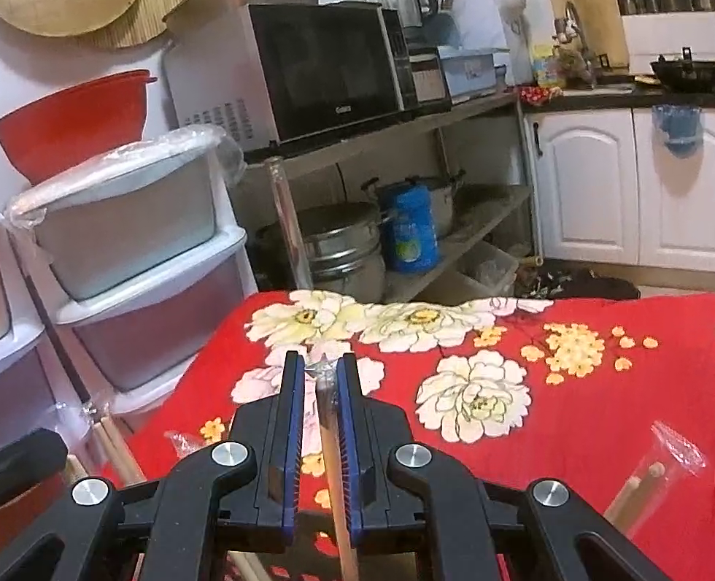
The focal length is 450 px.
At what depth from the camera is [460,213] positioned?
1.422 meters

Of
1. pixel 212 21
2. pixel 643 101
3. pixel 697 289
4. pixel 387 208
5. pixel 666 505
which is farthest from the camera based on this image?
pixel 697 289

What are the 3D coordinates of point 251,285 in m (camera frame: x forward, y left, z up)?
(0.783, 0.188, 0.009)

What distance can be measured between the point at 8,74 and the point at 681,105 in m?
1.834

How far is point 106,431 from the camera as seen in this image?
0.161m

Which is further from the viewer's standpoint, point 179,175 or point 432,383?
point 179,175

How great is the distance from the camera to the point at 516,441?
1.101 ft

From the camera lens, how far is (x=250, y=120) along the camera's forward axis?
2.420 ft

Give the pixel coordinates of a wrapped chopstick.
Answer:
(648, 482)

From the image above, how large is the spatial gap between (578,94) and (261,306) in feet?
4.456

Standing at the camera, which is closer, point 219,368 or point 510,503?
point 510,503

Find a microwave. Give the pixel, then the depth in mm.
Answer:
[324,70], 780 mm

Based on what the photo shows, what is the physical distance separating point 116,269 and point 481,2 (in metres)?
1.785

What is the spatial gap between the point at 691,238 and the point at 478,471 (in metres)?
1.508

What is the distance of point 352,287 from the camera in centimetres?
86.7

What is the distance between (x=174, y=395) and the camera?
19.61 inches

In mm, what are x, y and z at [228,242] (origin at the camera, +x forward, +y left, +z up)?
(679, 201, 74)

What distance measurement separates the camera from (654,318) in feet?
1.358

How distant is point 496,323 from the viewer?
1.589 feet
